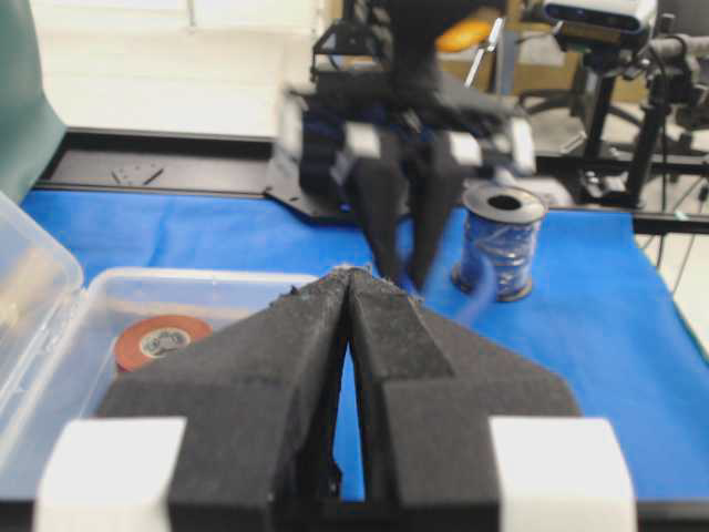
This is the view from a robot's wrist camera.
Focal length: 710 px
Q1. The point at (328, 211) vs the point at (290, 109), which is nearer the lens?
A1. The point at (290, 109)

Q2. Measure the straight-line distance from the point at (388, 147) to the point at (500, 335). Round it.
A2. 23cm

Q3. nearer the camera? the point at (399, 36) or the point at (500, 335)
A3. The point at (399, 36)

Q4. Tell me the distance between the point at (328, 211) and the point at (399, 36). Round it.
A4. 30cm

